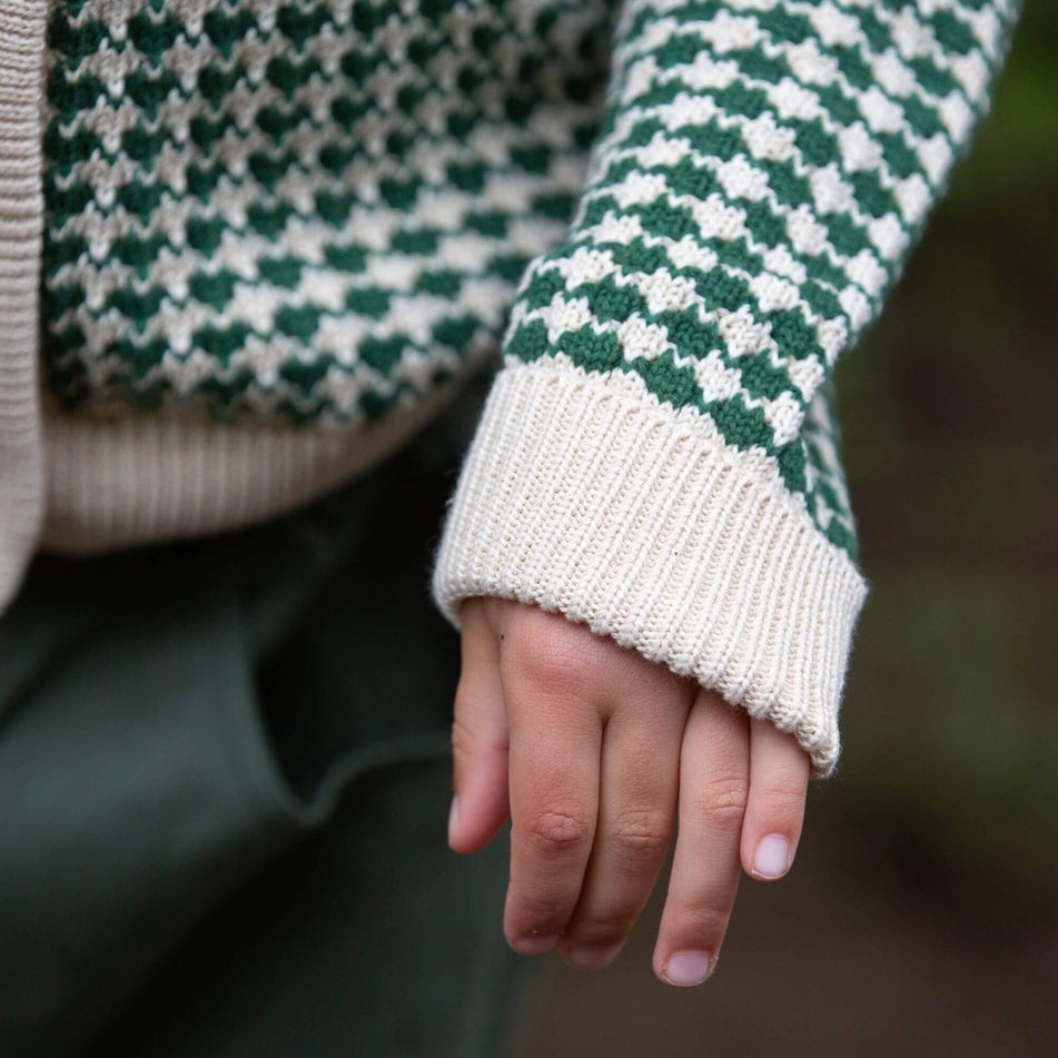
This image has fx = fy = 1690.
the cream ribbed cuff located at x=654, y=542 real-world length - 9.0cm.
the cream ribbed cuff located at x=654, y=542 depth (from camera) - 34.7cm.
